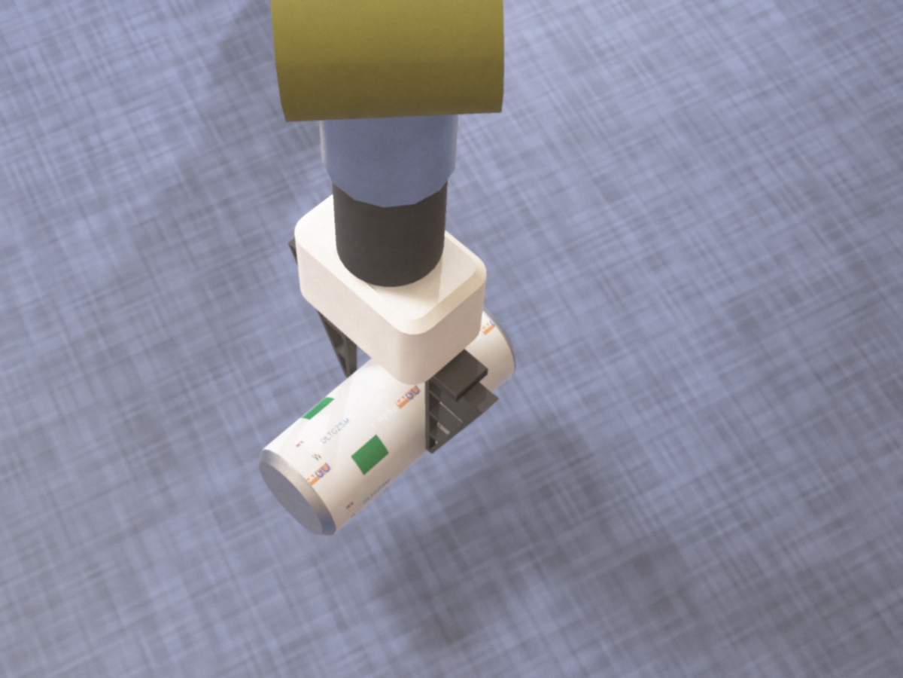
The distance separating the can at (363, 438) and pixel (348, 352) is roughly 1.8 inches.
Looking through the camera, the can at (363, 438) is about 25.7 inches away.
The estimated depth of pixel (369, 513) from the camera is 30.5 inches.
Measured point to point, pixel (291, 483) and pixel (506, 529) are 6.7 inches apart.
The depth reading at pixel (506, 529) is 30.3 inches.
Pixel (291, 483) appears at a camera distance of 25.3 inches.
